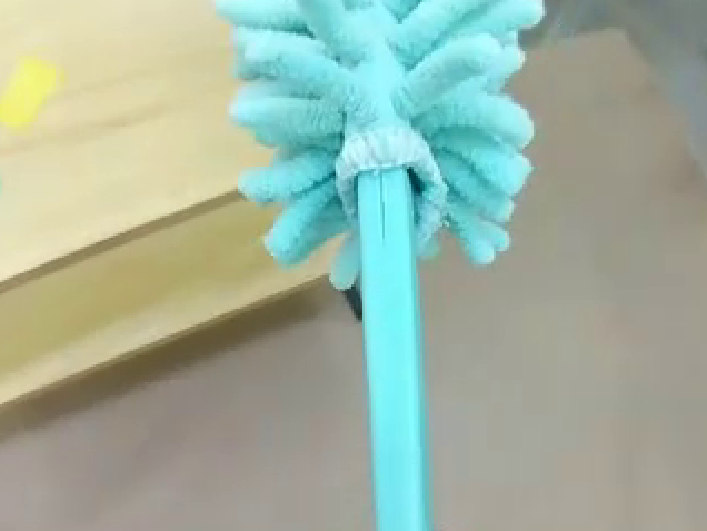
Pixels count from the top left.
**what depth is the teal duster at (383, 34) at**
14.3 cm

**In three-dimensional space, how far apart are the spot at (299, 496) and the teal duster at (383, 34)?**
56.6 cm

**At what distance from the camera does the spot at (668, 361) appear?**
73.3 cm

**Please determine whether the spot at (7, 327) is closer to the camera than the spot at (583, 107).**
Yes

**The spot at (154, 94) or the spot at (299, 496), which one's closer?**
The spot at (154, 94)

**Please report how much more distance separates the camera from the spot at (332, 365) than from the spot at (27, 123).**
32.3 cm

**Calculate the distance from the spot at (583, 107) to the spot at (668, 361).**
27.6 cm

**How far does the spot at (27, 123) sit from the spot at (332, 365)?**
38.7 cm

